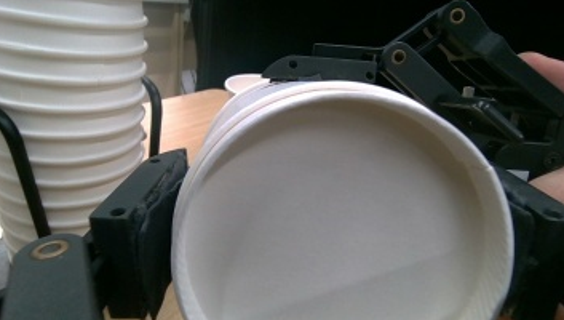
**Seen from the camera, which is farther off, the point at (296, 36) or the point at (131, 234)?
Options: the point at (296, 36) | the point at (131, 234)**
the point at (296, 36)

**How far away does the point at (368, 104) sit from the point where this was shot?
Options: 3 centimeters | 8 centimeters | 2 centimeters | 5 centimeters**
8 centimeters

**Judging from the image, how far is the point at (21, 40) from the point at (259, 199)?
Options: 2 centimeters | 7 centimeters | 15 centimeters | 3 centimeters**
15 centimeters

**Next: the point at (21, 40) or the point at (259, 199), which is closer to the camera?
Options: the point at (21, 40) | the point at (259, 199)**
the point at (259, 199)

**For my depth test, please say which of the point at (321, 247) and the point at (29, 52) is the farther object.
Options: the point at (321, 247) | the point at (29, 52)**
the point at (29, 52)

